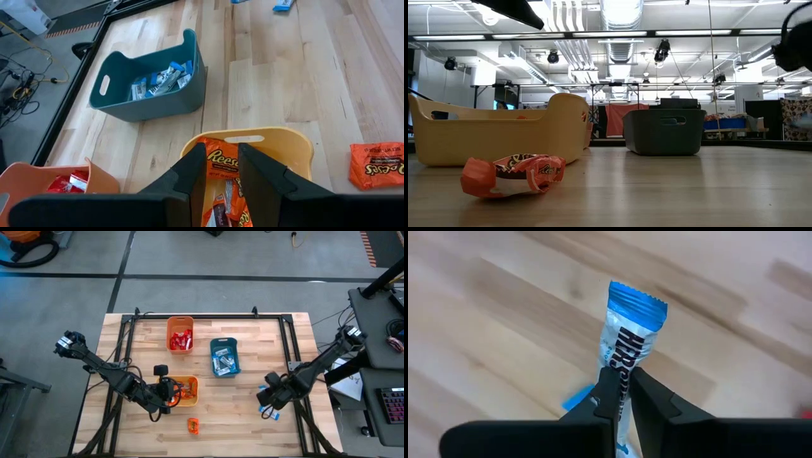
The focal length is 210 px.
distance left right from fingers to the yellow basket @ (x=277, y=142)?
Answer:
right 7.4 cm
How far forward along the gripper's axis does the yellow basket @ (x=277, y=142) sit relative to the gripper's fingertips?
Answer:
11.4 cm
